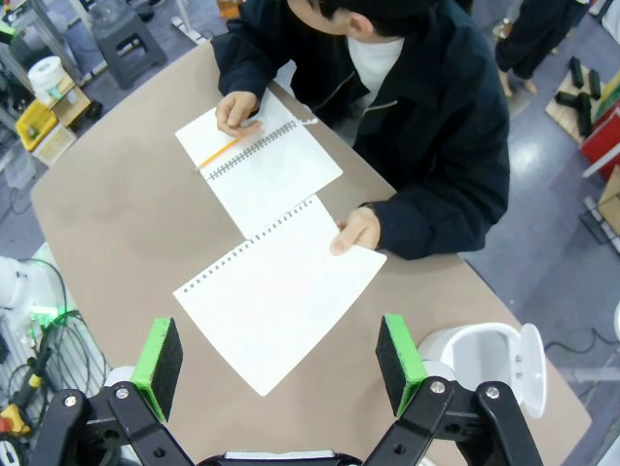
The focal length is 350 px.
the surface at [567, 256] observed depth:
54.2 inches
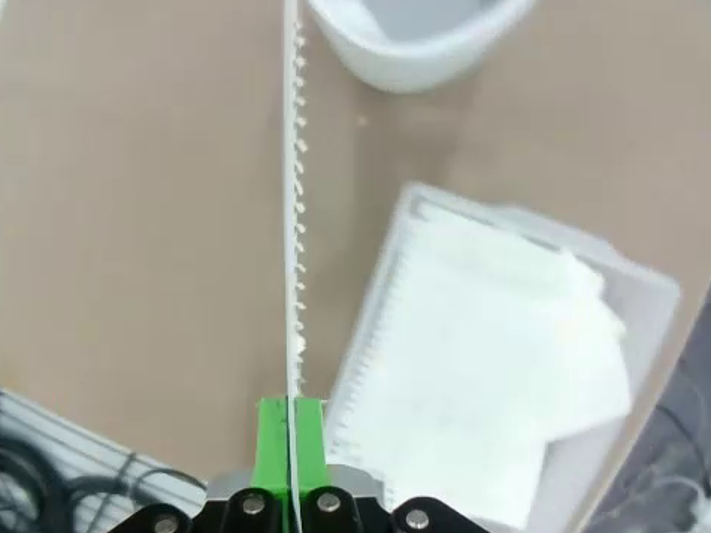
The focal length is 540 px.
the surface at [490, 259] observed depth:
16.1 inches
